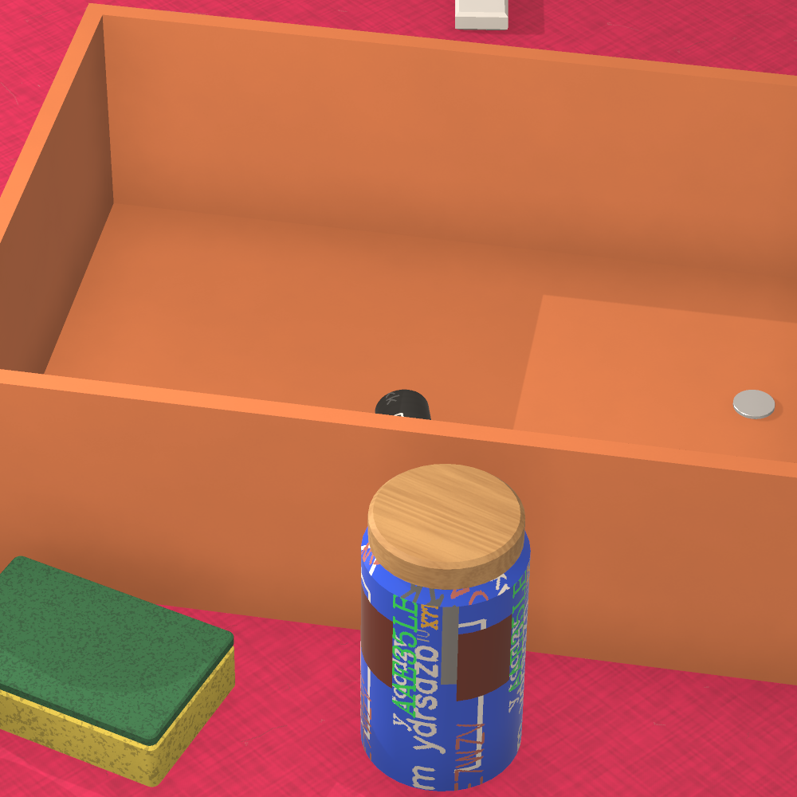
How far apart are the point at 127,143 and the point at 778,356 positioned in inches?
13.89

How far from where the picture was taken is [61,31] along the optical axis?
179.0 cm

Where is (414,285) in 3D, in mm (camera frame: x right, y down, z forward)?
(8, -57, 1607)

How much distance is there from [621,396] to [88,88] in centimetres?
30.6

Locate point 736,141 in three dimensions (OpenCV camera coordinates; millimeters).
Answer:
(168, -128, 1568)

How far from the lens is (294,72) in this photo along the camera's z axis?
5.206 ft

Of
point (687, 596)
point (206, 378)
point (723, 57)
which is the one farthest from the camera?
point (723, 57)

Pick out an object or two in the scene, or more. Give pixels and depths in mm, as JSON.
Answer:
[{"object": "jar", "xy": [443, 627], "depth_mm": 1273}, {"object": "sponge", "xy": [105, 671], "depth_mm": 1351}]

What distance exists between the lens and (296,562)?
139.8 cm

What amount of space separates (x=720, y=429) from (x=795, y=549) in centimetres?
18.6

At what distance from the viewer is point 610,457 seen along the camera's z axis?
1.328 m

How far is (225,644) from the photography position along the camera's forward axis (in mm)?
1364

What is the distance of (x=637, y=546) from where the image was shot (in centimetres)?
135.8

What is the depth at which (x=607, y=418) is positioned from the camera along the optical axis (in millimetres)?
1528

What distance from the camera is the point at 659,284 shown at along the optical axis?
1.610 metres

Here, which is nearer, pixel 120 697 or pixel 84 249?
pixel 120 697

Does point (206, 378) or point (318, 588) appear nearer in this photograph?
point (318, 588)

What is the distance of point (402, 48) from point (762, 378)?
24.2 cm
